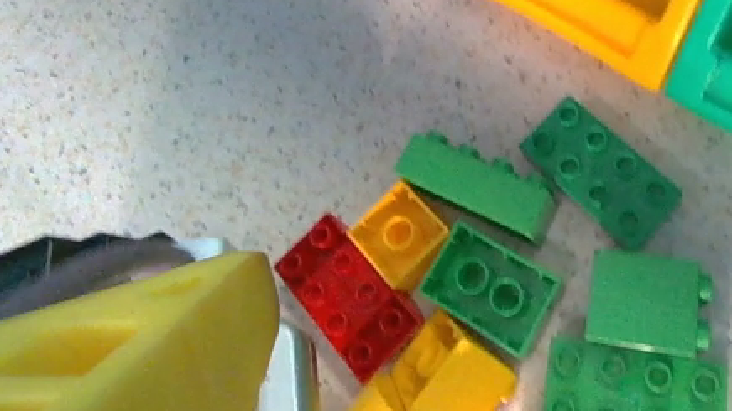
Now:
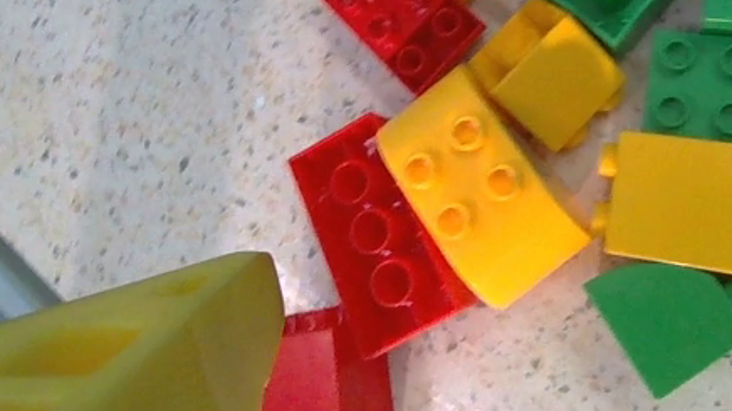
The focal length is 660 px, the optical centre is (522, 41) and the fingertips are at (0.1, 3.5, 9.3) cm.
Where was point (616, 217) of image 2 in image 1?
out of view
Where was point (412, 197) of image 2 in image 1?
out of view
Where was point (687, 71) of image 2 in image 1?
[574, 376]
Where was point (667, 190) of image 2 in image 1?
out of view
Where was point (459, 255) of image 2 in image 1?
out of view
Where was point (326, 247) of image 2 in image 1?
out of view
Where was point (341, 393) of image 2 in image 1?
out of view
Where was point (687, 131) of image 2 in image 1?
out of view
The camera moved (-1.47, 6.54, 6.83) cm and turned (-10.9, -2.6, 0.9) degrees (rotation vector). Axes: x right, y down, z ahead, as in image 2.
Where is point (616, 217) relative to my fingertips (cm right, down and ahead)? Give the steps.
Same point in image 1: out of view, so can't triangulate
Depth ~ 16.8 cm
Right of the camera = (x - centre x) * depth / focal length = (616 - 522) * 16.8 / 660 = 2.4 cm
Down from the camera = (y - centre y) * depth / focal length = (217 - 41) * 16.8 / 660 = 4.5 cm
Offset = (right, down, depth) - fingertips = (2.4, 4.5, 16.8) - (0.1, 3.5, 9.3) = (2.3, 1.0, 7.5) cm
Between the fingers? no
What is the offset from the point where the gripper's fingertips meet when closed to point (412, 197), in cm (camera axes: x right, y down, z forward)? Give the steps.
Same point in image 1: out of view, so can't triangulate
Depth ~ 17.5 cm
Right of the camera = (x - centre x) * depth / focal length = (412 - 522) * 17.5 / 660 = -2.9 cm
Down from the camera = (y - centre y) * depth / focal length = (197 - 41) * 17.5 / 660 = 4.1 cm
Offset = (right, down, depth) - fingertips = (-2.9, 4.1, 17.5) - (0.1, 3.5, 9.3) = (-3.0, 0.6, 8.2) cm
Between the fingers? no
